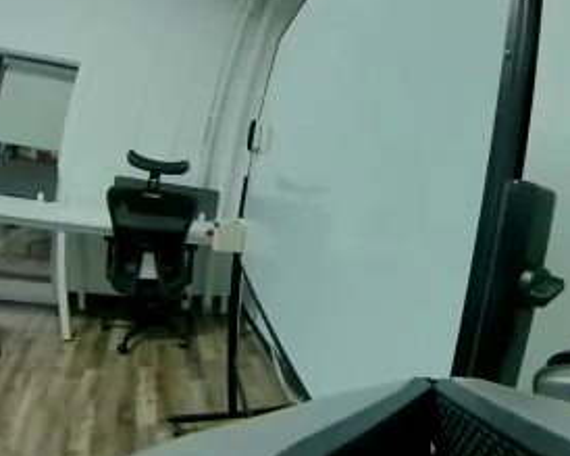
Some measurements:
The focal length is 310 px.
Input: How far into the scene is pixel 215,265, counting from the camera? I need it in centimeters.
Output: roughly 287 cm
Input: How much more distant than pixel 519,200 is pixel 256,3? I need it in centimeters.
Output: roughly 273 cm
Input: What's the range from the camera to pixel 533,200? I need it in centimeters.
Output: roughly 12 cm
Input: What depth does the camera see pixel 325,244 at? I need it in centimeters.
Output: roughly 43 cm
